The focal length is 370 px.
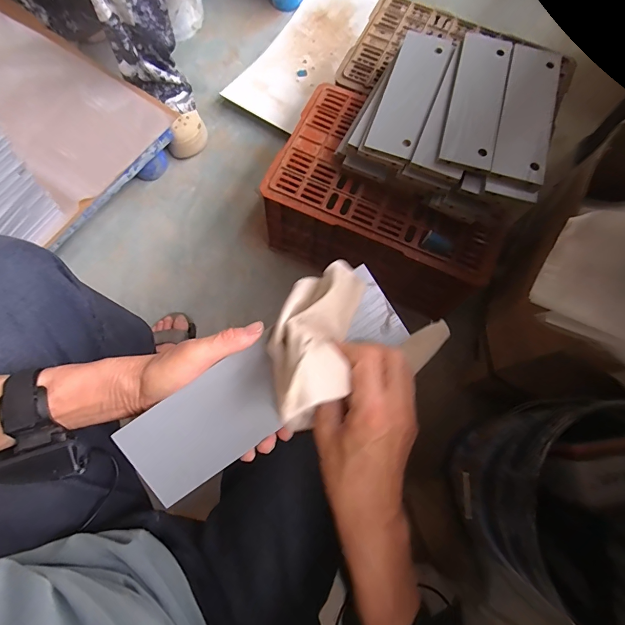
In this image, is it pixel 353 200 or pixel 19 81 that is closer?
pixel 353 200

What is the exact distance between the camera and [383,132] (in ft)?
2.006

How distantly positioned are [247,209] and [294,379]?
2.449ft

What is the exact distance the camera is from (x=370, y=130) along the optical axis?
2.021 ft

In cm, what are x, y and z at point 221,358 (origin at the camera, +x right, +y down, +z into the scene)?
(-8.0, 4.1, 32.7)

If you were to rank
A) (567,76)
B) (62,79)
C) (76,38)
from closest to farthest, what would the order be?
(567,76), (62,79), (76,38)

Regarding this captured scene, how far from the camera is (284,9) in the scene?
1064 millimetres

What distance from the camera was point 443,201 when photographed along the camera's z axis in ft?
2.067

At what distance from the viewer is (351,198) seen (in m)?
0.695

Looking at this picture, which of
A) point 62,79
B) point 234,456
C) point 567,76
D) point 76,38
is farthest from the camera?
point 76,38

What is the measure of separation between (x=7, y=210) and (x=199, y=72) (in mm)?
658

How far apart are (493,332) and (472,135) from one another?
1.065 ft

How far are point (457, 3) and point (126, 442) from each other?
4.689ft

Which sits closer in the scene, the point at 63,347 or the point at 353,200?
the point at 63,347

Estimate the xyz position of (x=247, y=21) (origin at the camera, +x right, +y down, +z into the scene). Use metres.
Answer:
(-0.189, -0.842, 1.077)

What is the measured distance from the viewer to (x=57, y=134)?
83.1cm

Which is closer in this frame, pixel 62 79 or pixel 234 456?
pixel 234 456

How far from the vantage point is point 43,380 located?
318mm

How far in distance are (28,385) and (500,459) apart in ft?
1.924

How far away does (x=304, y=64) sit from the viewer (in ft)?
3.408

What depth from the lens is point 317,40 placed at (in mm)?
1064

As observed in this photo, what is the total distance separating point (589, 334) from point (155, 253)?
0.863 metres

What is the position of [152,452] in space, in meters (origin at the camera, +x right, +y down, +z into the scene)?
(-0.142, 0.125, 0.331)
